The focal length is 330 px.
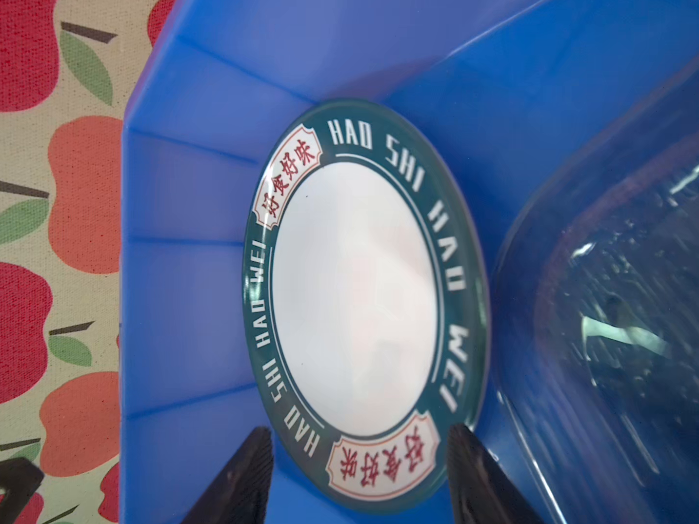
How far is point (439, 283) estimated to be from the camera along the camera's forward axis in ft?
0.405

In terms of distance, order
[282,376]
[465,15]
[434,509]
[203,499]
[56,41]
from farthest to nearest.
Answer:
[56,41], [282,376], [434,509], [465,15], [203,499]

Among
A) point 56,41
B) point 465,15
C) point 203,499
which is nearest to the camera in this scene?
point 203,499

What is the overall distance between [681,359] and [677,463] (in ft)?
0.092

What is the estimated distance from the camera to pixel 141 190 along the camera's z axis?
0.187 metres

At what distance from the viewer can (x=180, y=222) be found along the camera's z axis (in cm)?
20.2

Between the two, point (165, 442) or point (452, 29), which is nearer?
point (452, 29)

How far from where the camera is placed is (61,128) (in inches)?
14.40

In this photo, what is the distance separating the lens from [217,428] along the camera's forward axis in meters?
0.207

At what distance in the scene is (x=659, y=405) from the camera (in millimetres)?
93

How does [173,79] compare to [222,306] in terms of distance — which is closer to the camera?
[173,79]

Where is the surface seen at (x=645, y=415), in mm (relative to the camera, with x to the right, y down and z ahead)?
(88, 43, 95)

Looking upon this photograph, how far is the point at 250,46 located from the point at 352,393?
156 mm

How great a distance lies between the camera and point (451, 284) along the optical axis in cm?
11.8

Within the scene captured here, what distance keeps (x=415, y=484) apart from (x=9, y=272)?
49.4 cm

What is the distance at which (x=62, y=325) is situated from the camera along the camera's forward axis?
44.2cm

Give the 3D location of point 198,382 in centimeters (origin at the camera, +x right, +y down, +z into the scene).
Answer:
(-9.3, 7.0, 20.7)

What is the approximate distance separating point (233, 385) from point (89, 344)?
15.08 inches

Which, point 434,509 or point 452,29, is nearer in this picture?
point 452,29

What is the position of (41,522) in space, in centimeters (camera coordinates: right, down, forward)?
(-48.9, 38.7, 54.2)

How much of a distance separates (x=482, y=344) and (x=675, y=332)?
0.168 ft

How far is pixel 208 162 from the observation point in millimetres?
207

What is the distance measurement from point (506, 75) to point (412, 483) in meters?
0.156
